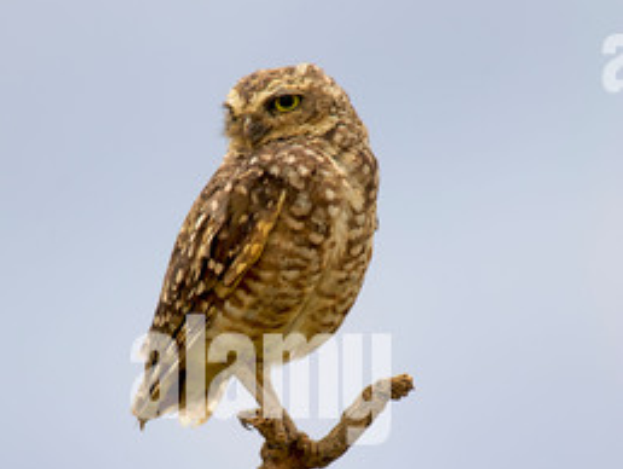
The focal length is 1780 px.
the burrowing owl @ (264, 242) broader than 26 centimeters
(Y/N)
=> N
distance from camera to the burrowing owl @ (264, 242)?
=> 105.2 centimeters
